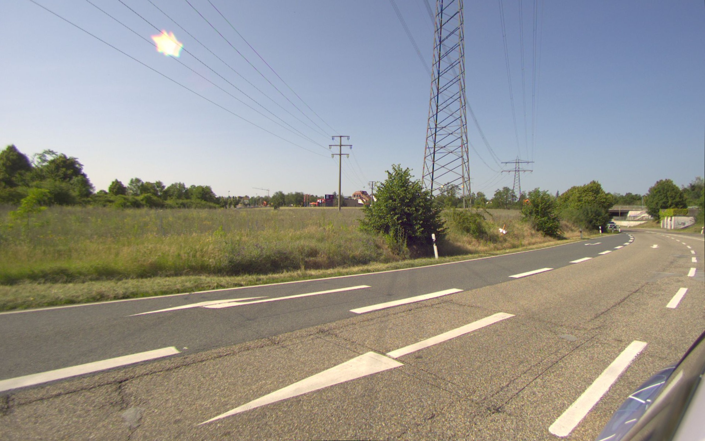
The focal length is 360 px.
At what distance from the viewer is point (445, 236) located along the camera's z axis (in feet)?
63.5

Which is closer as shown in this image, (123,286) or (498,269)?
(123,286)

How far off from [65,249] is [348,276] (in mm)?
8113

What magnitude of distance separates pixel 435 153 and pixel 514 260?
4351cm

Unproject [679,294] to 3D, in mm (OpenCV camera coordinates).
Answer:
(6915, 1577, 7612)

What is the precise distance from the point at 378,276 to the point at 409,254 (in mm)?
6580

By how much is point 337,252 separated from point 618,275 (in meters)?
8.78

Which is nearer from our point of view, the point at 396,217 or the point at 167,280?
the point at 167,280

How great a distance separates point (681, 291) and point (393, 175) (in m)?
12.4

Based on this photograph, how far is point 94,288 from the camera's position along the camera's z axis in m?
7.42

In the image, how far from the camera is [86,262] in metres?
8.57

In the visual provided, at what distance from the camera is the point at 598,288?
828 cm

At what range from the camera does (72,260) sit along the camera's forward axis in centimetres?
957

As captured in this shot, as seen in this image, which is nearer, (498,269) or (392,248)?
(498,269)

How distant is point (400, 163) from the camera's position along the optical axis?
58.1 ft

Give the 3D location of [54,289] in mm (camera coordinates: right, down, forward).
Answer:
(-5732, 1386, 7137)

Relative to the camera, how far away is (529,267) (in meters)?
11.9

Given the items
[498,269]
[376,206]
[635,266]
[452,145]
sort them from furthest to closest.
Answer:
[452,145] → [376,206] → [635,266] → [498,269]

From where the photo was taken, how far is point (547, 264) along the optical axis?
12993 mm

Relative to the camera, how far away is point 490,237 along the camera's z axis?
80.1ft

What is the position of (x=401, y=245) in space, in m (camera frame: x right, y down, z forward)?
(2.42, 1.29, 16.57)

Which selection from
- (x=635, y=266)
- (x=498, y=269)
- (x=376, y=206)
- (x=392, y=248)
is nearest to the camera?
(x=498, y=269)

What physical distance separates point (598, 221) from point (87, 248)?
203 feet
